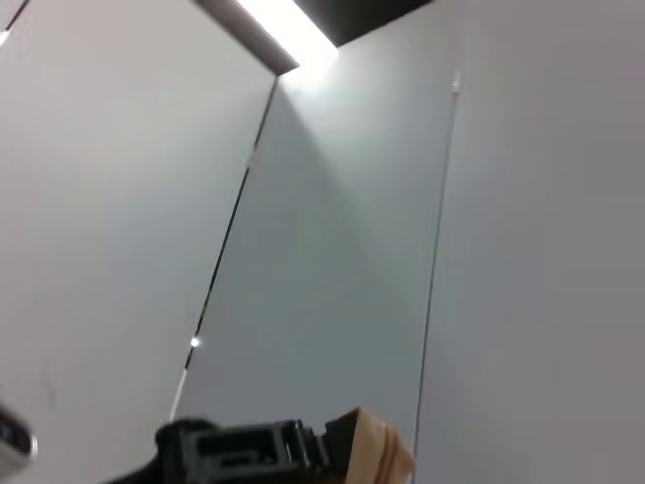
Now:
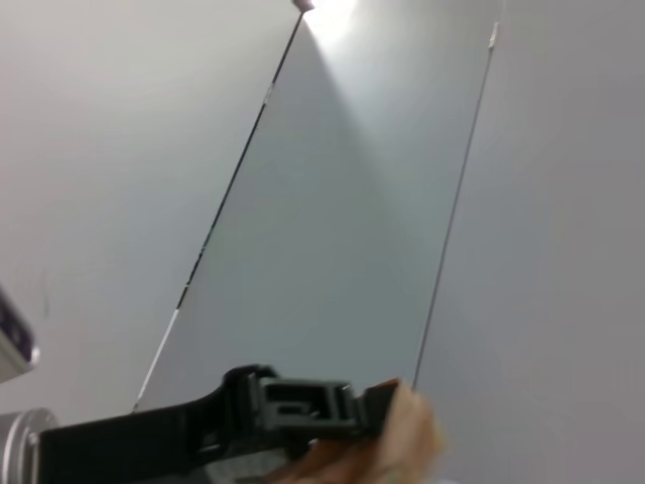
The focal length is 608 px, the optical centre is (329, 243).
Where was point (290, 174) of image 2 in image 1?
[278, 232]
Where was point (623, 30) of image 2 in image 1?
[575, 64]
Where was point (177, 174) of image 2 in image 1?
[169, 244]
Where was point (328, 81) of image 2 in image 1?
[306, 138]
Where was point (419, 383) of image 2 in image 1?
[415, 430]
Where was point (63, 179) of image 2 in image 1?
[57, 263]
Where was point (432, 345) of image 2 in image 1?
[424, 390]
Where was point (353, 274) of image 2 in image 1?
[343, 326]
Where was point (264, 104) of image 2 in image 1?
[248, 168]
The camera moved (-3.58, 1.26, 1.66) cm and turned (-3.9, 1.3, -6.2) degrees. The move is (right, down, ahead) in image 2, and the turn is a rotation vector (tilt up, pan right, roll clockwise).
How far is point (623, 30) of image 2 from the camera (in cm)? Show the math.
Match in image 1: (575, 64)
Lens distortion: small
With the camera's turn undone = (575, 64) rotated by (3.9, -1.3, 6.2) degrees = (584, 48)
Parallax in x = 584 - 623 = -39 px
Pixels from centre = 584 - 329 = 255 px
Depth = (focal length · move right - pixels from centre · move ahead) / parallax = (608 · (-3.58) - 255 · 1.66) / (-39) = (-2176.64 - 423.3) / (-39) = -2599.94 / (-39) = 66.7 cm
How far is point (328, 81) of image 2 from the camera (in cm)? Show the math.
Match in image 1: (306, 138)
Lens distortion: small
With the camera's turn undone = (306, 138) rotated by (3.9, -1.3, 6.2) degrees = (306, 92)
Parallax in x = 306 - 328 = -22 px
Pixels from centre = 306 - 329 = -23 px
Depth = (focal length · move right - pixels from centre · move ahead) / parallax = (608 · (-3.58) - (-23) · 1.66) / (-22) = (-2176.64 - (-38.18)) / (-22) = -2138.46 / (-22) = 97.2 cm
